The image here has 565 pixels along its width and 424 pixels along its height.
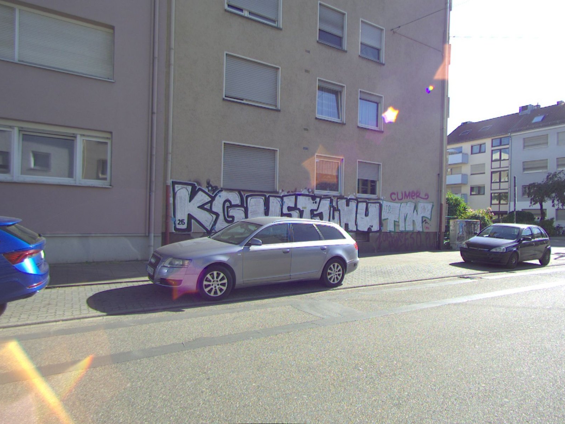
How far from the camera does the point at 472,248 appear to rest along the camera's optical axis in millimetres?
12121

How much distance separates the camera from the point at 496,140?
48516mm

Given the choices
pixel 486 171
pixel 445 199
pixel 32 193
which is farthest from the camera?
pixel 486 171

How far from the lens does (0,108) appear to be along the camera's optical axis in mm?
8027

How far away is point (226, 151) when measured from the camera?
1122cm

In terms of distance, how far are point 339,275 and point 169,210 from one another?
536 centimetres

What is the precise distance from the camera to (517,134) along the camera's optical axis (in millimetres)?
44400

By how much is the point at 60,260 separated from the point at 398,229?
12794mm

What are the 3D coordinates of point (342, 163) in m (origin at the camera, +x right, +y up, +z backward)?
(2.36, 1.82, -13.79)

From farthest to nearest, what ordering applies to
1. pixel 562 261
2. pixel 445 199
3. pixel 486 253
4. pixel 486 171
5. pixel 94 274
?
pixel 486 171 > pixel 445 199 > pixel 562 261 > pixel 486 253 > pixel 94 274

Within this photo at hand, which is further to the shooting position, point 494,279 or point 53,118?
point 494,279

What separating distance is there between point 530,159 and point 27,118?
50635 millimetres

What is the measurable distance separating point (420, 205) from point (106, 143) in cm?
1329

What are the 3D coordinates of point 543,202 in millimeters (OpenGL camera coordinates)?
(30640, 1011, -41932)

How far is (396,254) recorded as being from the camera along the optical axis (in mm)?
13401

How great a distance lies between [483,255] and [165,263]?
34.7 feet

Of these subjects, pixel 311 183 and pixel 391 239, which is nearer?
pixel 311 183

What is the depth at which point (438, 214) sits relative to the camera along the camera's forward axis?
1693 cm

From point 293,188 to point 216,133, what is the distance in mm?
3321

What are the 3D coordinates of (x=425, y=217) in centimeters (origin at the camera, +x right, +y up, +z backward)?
(670, -24, -1653)

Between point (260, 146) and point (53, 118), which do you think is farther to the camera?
point (260, 146)

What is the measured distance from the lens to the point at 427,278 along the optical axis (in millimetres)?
9108

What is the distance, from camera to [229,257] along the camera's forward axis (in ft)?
21.0
